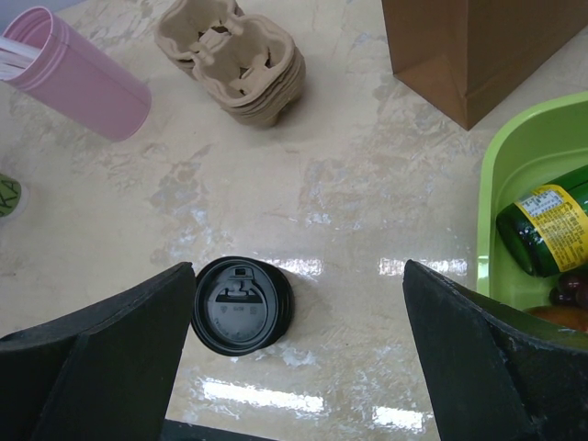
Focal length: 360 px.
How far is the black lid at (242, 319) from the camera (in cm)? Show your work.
Actual span: about 9.0 cm
Endpoints: (242, 257), (242, 355)
Span in the image = 355 - 257 = 98 px
Depth = focal length * actual span / span in the image = 360 * 9.0 / 98 = 33.1 cm
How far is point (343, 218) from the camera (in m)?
0.389
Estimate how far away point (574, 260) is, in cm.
25.7
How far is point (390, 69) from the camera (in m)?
0.414
